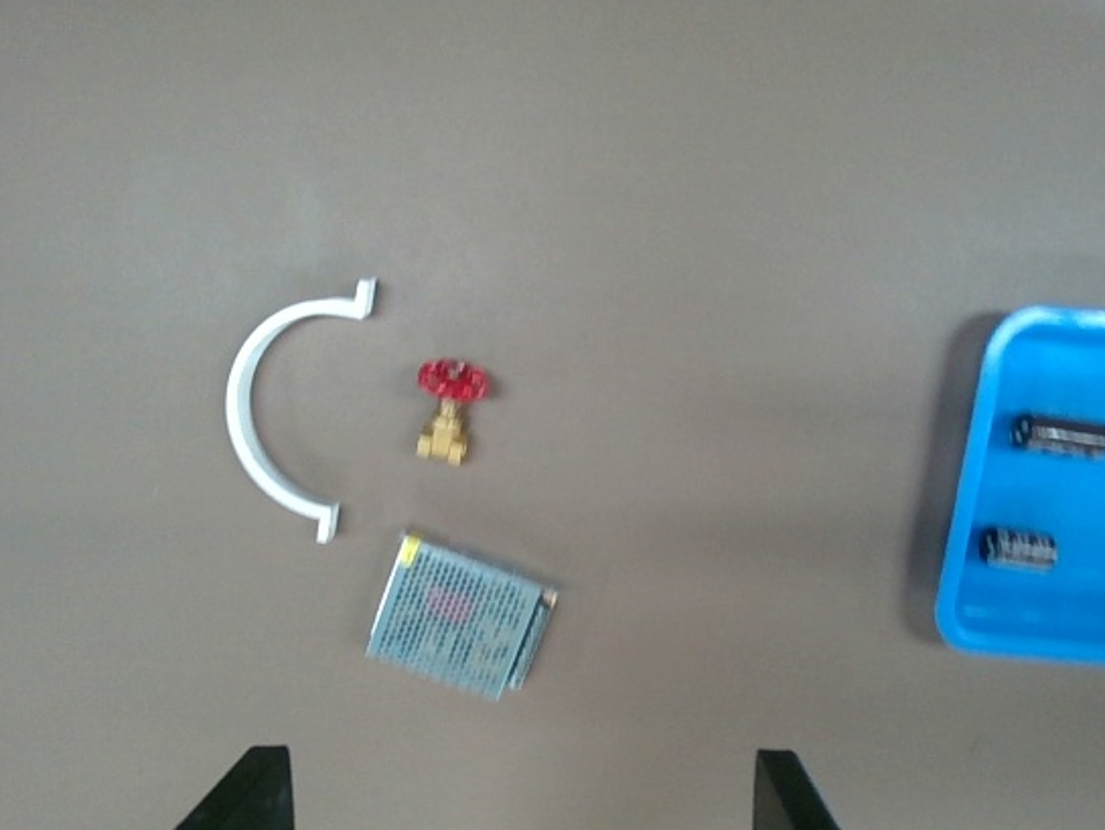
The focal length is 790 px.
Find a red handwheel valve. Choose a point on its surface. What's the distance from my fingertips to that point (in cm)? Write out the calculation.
Where the fingertips would meet: at (522, 793), depth ~ 16.4 cm
Red handwheel valve: at (451, 380), depth ~ 56.4 cm
Forward = object depth - fingertip depth = 56.4 - 16.4 = 40.0 cm
Right of the fingertips ~ -7.6 cm
Down from the fingertips ~ -14.5 cm
Distance = sqrt(forward**2 + right**2 + down**2) = sqrt(40.0**2 + (-7.6)**2 + (-14.5)**2) = 43.2 cm
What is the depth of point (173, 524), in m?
0.628
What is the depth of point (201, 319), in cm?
59.4
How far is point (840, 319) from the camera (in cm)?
59.0
